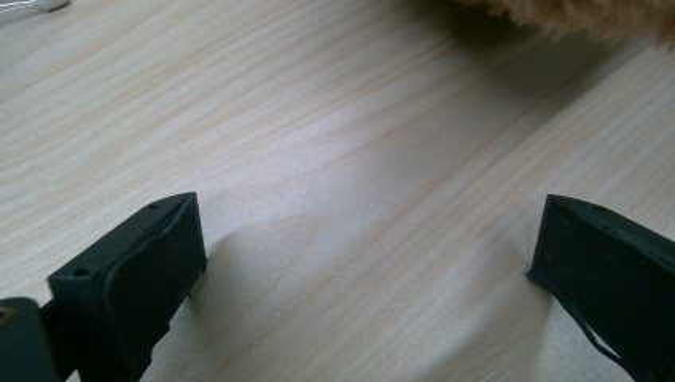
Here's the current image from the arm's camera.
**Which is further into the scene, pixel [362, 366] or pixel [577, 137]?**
pixel [577, 137]

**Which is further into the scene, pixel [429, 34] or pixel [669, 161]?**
pixel [429, 34]

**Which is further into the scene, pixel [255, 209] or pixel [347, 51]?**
pixel [347, 51]

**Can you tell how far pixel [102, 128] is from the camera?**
12.1 centimeters

